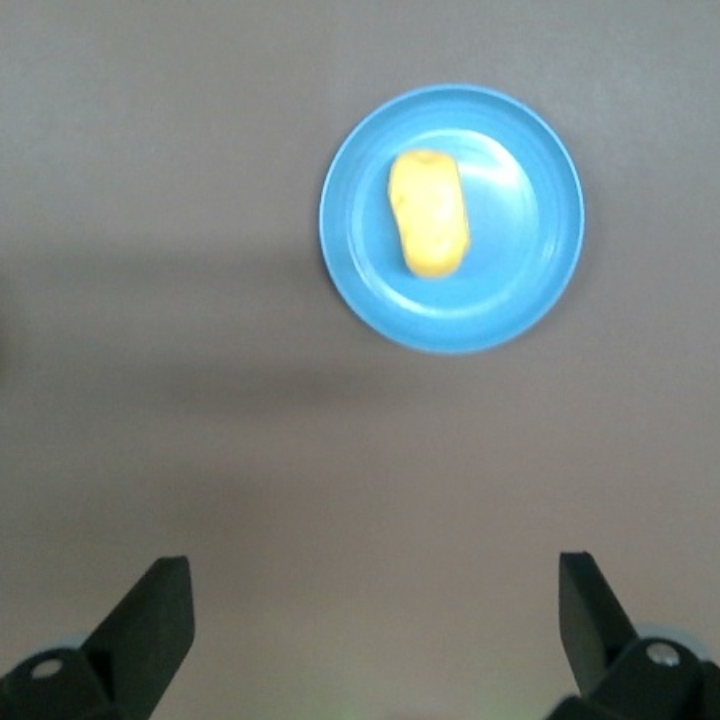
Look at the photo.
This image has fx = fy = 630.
Operator: If a lid made to fit the light-blue plate near 519,178 were put over the yellow potato near 425,194, would it be too small?
Robot: No
Operator: Two boxes are each made to snugly fit one item, the yellow potato near 425,194 or the light-blue plate near 519,178. Which box is made for the yellow potato near 425,194, the bigger box or the smaller box?
Robot: The smaller box
Operator: Tapping the light-blue plate near 519,178 on its right edge sends it which way, away from the centre or toward the centre of the image?
Robot: Toward the centre
